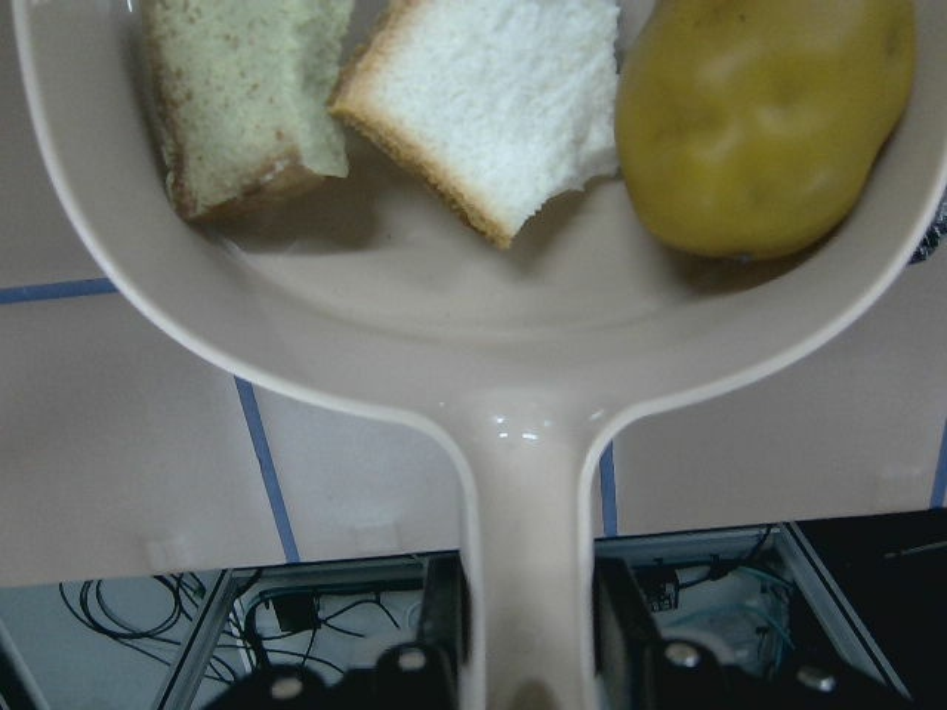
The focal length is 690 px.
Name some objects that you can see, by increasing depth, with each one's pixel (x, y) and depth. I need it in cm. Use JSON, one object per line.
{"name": "yellow potato", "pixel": [745, 127], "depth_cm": 17.1}
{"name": "white bread piece", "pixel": [243, 89], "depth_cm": 19.2}
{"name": "white bread piece", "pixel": [505, 108], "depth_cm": 20.2}

